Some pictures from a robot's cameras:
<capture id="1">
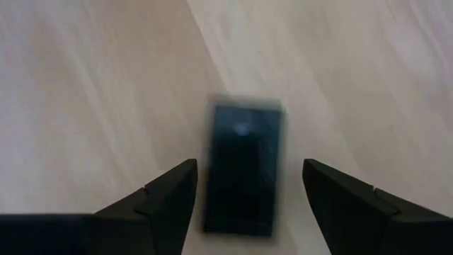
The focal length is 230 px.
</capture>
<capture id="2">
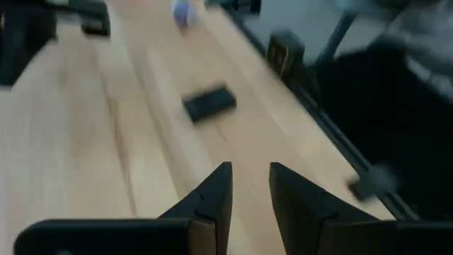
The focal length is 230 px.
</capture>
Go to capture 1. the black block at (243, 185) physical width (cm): 3.6
